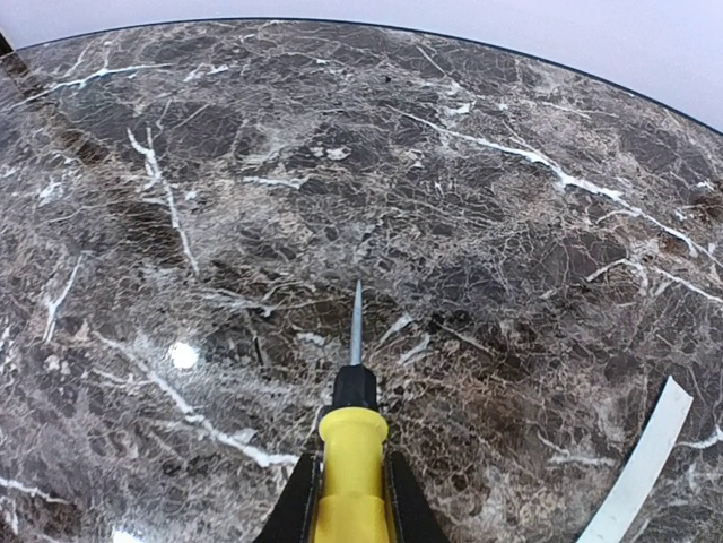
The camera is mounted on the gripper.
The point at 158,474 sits 0.189 metres from the camera.
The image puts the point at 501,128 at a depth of 0.274 metres.
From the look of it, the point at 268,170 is 0.263 metres from the camera.
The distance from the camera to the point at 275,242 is 0.242 metres.
